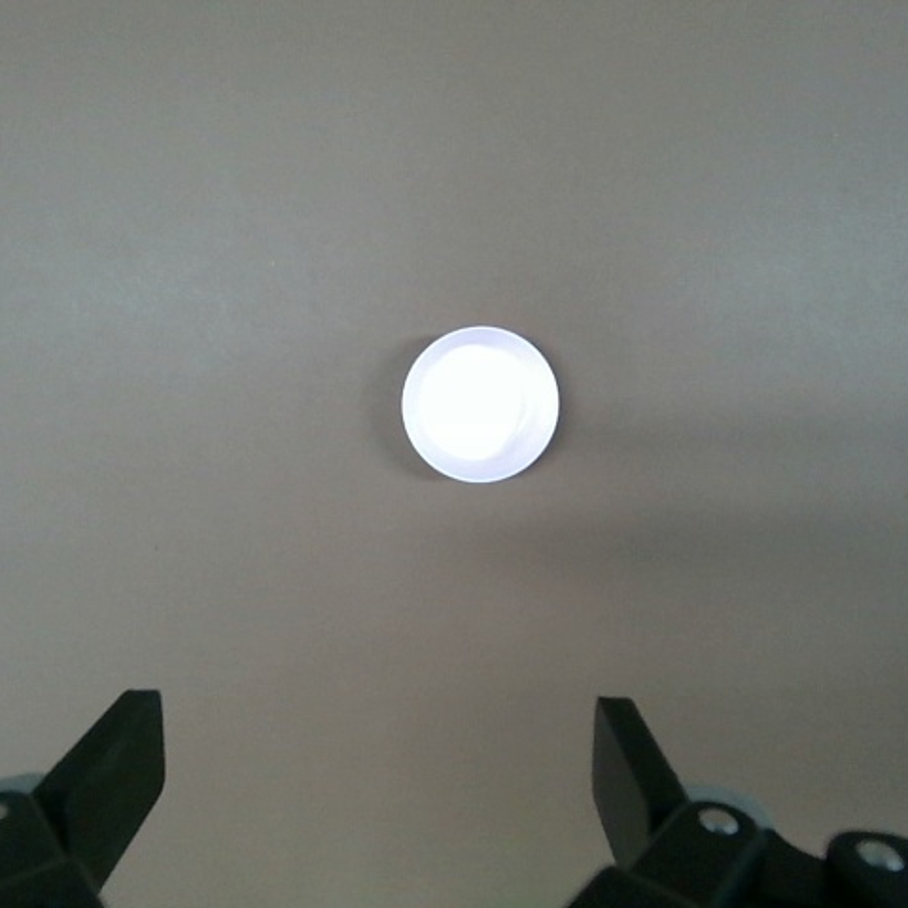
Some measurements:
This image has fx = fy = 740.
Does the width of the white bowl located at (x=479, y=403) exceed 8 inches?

nope

